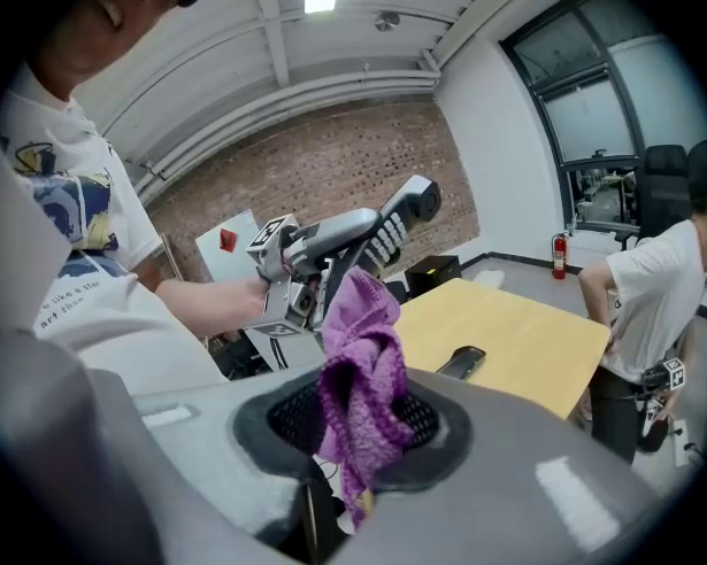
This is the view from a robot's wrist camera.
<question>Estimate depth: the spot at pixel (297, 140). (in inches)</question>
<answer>Around 59.9 in.</answer>
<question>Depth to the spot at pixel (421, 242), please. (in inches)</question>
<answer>The depth is 81.4 in.</answer>
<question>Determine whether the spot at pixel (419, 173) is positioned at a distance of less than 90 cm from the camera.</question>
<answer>Nope</answer>
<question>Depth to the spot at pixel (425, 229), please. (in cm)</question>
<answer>202.8 cm or so.</answer>
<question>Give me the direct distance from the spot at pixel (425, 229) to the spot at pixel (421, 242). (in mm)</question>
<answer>They're about 186 mm apart.</answer>
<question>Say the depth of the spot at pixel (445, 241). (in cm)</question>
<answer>Around 211.8 cm.</answer>
